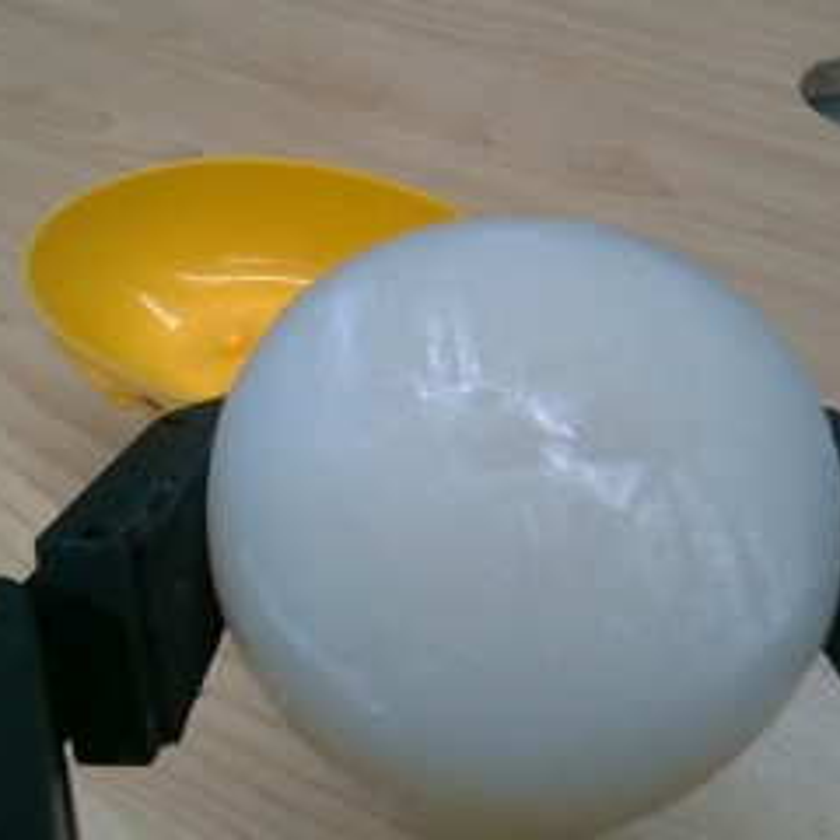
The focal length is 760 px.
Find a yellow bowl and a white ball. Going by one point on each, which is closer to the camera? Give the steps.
Yellow bowl: at (176, 253), depth ≈ 20.7 cm
White ball: at (526, 481), depth ≈ 7.1 cm
Comparison: 7.1 < 20.7
Answer: white ball
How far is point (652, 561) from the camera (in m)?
0.069
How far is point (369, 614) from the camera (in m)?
0.069
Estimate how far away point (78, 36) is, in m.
0.347
